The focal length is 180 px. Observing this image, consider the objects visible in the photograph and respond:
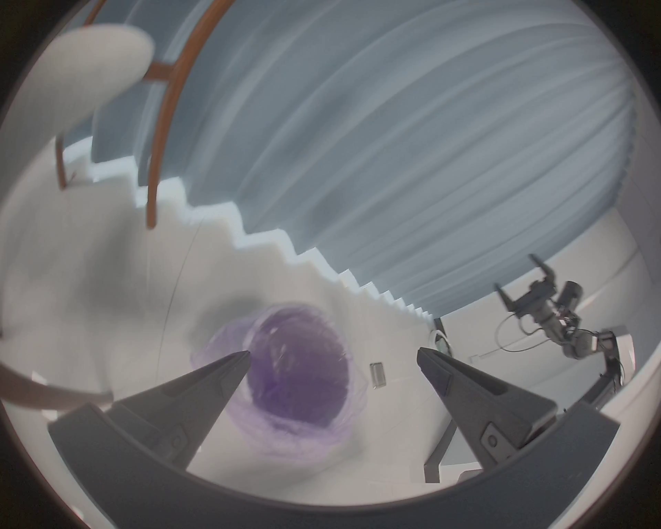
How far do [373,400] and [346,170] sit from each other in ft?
2.876

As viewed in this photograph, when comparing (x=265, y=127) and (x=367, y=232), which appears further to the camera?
(x=367, y=232)

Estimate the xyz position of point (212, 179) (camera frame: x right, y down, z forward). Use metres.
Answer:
(-0.313, -0.226, 0.392)

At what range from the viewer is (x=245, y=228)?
557 mm

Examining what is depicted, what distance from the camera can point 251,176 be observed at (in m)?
0.480

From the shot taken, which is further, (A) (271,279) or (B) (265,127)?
(A) (271,279)

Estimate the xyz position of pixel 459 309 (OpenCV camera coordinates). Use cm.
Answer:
(141.6, 48.6, 166.1)

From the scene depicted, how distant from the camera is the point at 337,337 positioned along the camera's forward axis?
34.7cm

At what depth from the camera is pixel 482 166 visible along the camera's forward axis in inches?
16.82

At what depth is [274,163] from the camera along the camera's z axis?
44.5cm

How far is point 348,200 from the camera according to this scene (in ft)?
1.824

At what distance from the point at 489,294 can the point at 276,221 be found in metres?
2.082

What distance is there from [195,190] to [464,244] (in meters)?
1.109

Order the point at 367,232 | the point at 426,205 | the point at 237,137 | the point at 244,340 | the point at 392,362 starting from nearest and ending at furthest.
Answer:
the point at 244,340 < the point at 237,137 < the point at 426,205 < the point at 367,232 < the point at 392,362

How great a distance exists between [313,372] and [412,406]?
876 mm

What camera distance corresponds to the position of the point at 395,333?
103.8 cm

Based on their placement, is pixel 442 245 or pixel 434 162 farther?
pixel 442 245

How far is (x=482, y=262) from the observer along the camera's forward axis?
2.903 feet

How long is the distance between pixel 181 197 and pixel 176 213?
6.1cm

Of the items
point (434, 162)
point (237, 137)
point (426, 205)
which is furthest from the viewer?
point (426, 205)

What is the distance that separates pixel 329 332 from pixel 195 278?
36.7 centimetres

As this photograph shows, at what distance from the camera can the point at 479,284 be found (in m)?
1.206

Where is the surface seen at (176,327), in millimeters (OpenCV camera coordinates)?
(-344, 140, 306)
